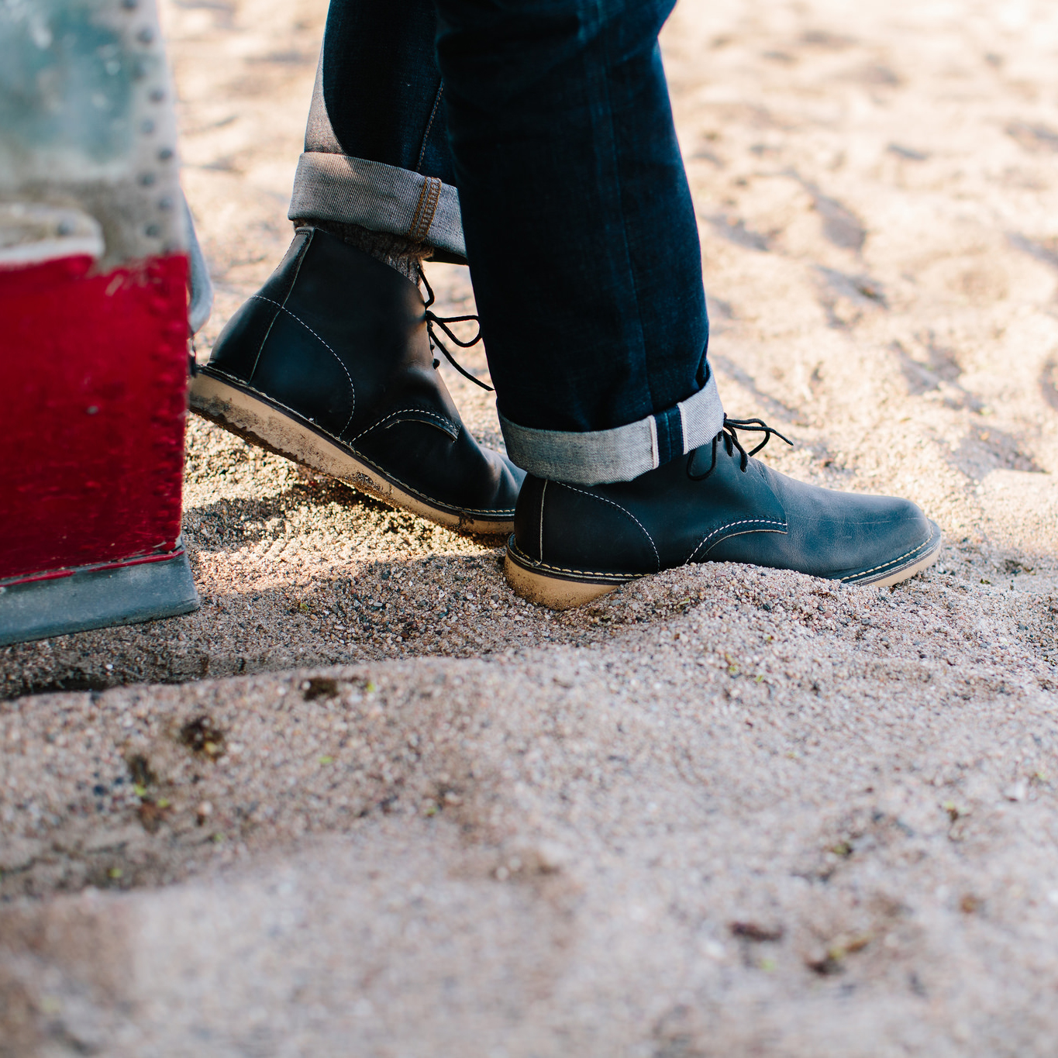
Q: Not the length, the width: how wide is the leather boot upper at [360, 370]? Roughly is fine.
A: roughly 12 cm
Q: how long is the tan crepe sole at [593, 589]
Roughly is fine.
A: 29 cm or so.
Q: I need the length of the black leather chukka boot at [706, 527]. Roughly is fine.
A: I'd guess 29 cm.
